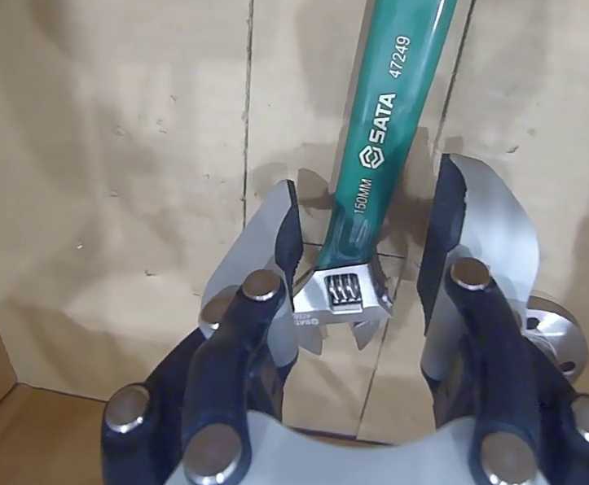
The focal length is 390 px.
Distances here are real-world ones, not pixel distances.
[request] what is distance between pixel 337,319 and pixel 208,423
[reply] About 0.083 m.
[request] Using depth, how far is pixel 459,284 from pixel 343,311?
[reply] About 0.066 m.
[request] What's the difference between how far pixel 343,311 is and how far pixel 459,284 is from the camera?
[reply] About 0.061 m.
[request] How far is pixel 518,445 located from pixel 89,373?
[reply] About 0.198 m.
